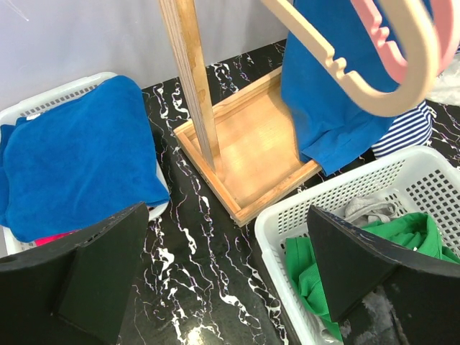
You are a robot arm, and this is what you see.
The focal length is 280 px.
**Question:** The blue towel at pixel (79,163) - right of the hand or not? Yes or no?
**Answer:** no

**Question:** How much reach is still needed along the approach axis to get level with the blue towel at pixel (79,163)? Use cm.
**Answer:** 24.0

